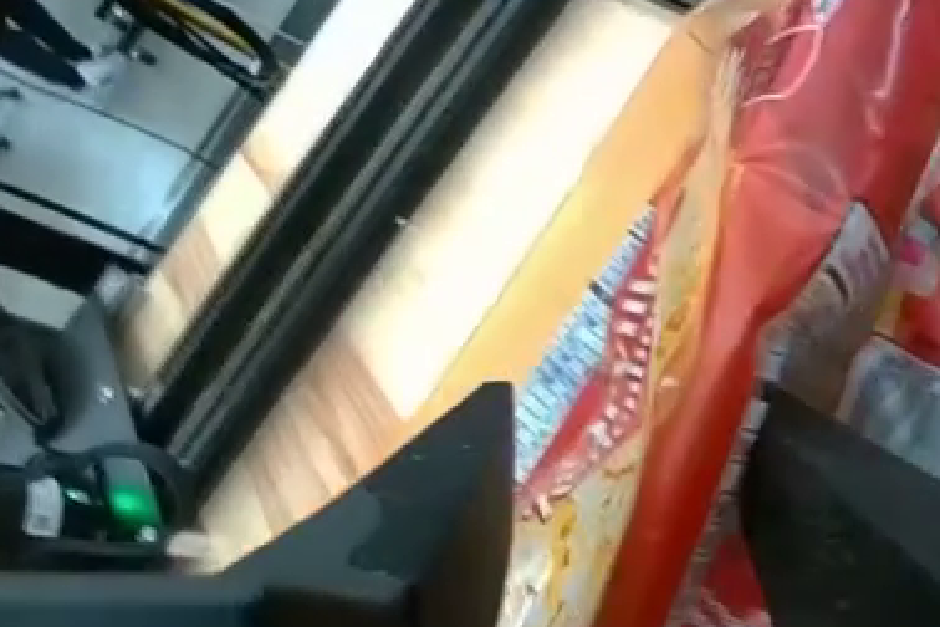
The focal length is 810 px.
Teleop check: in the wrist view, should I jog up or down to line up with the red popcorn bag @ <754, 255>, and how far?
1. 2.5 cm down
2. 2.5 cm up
2
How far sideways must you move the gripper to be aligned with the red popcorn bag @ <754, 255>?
1.4 cm right
